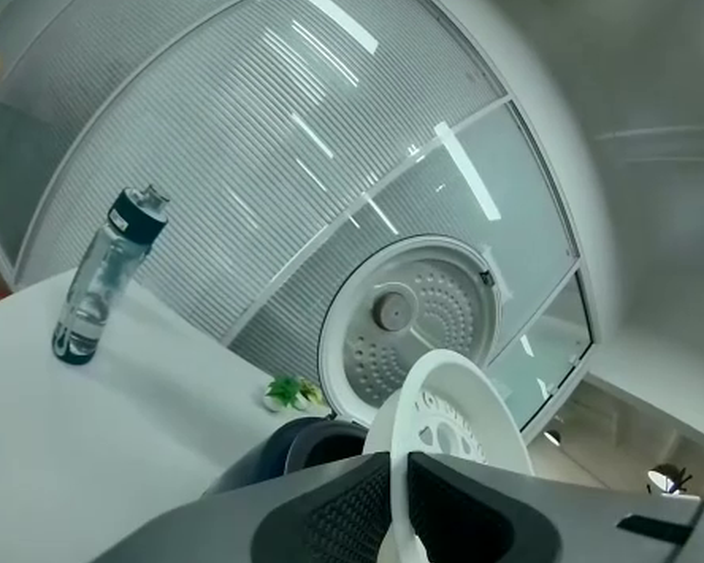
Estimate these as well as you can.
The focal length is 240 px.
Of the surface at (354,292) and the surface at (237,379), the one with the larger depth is the surface at (237,379).
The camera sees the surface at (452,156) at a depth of 100.0 centimetres.
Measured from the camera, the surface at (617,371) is 116.4 centimetres away.
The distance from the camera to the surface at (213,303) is 89.8 centimetres.
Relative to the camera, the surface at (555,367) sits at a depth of 140.6 centimetres.
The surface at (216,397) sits 42.9 centimetres from the camera.
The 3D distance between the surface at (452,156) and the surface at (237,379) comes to 117.2 centimetres.
